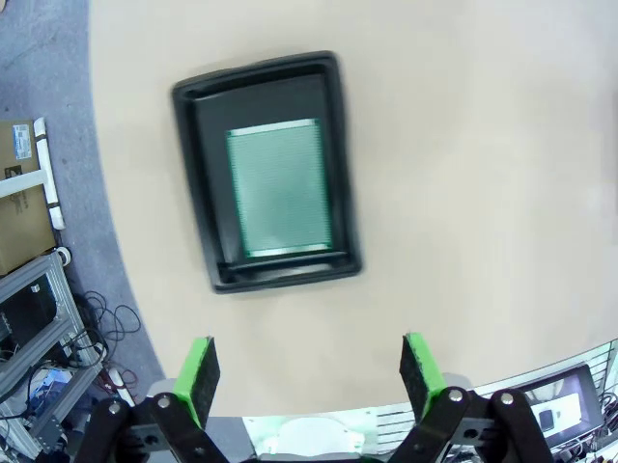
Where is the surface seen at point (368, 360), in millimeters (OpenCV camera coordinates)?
(64, 138, 365)

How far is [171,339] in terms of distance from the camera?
1.194 feet

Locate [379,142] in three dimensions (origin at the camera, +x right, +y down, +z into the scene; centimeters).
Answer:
(6.0, -8.2, 29.4)

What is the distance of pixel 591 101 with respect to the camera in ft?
0.877

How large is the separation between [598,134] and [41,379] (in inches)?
83.95

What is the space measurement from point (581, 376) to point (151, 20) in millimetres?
922

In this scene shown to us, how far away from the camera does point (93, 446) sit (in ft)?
0.266

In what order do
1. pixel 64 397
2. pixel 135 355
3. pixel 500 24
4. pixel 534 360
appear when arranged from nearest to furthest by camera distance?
pixel 500 24 < pixel 534 360 < pixel 64 397 < pixel 135 355

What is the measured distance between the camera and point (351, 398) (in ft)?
1.262

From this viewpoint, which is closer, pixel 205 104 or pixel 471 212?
pixel 205 104

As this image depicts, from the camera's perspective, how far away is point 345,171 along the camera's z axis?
274 millimetres

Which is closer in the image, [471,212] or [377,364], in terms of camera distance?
[471,212]

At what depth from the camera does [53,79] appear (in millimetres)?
1052

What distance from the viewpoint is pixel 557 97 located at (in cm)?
27.0

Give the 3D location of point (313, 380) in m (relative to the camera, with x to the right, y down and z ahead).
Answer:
(0.003, 0.166, 0.376)

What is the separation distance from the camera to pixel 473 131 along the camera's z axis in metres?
0.287

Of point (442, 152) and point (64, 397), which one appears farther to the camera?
point (64, 397)

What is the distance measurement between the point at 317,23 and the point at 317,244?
0.658 ft

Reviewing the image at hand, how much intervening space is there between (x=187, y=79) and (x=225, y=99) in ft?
0.132

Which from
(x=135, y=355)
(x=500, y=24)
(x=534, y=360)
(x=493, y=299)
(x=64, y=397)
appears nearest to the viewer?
(x=500, y=24)

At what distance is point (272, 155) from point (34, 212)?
4.559 feet

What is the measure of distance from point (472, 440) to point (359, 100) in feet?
0.869

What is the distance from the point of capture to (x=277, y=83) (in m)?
0.275
